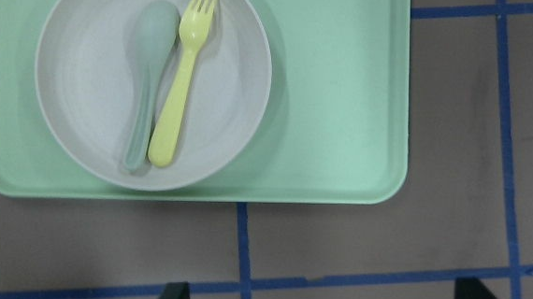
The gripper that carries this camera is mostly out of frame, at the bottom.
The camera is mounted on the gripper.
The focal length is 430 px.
The distance separating the plate at pixel (86, 90) from the fingertips is 12 in.
Along the gripper's pointing direction, the fork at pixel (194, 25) lies ahead of the fingertips by 9 in.
I need to move sideways to line up with the fork, and the move is 4 in to the left.
